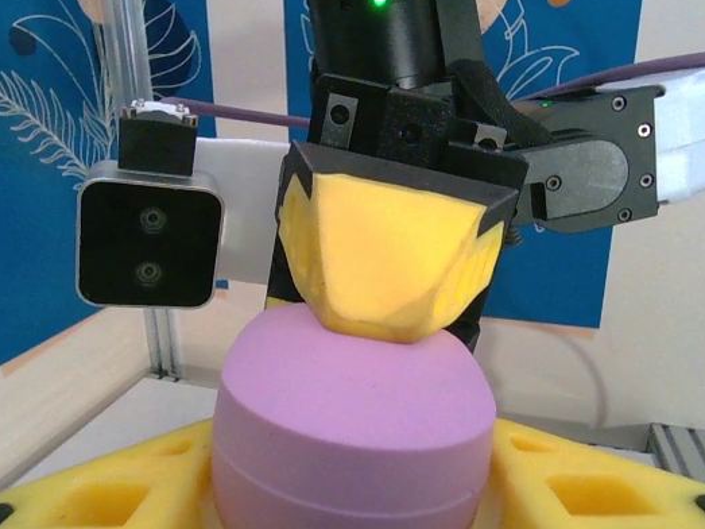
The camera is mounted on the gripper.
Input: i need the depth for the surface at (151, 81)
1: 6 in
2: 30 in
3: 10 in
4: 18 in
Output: 2: 30 in
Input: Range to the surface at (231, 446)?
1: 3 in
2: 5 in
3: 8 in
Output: 1: 3 in
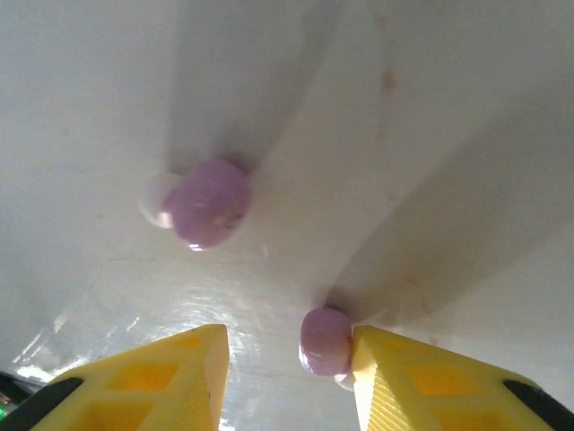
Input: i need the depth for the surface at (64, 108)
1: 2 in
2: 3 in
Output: 2: 3 in
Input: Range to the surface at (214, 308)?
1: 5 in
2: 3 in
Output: 1: 5 in
